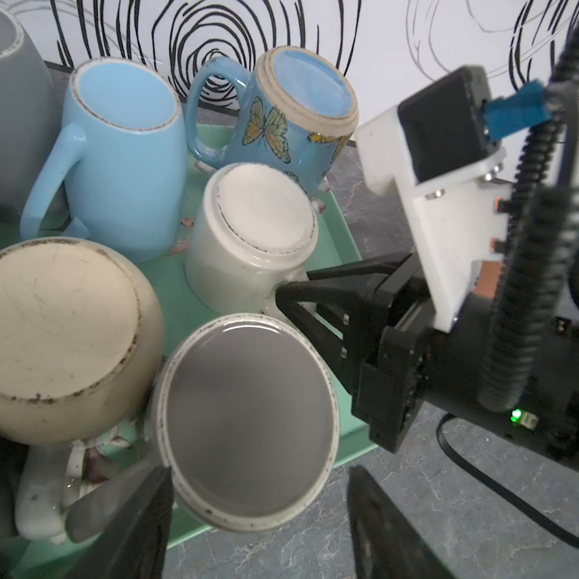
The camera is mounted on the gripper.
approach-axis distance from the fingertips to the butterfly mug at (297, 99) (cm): 18.8
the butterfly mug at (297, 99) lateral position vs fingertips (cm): 2.8 right
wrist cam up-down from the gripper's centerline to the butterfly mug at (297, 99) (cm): 10.0 up
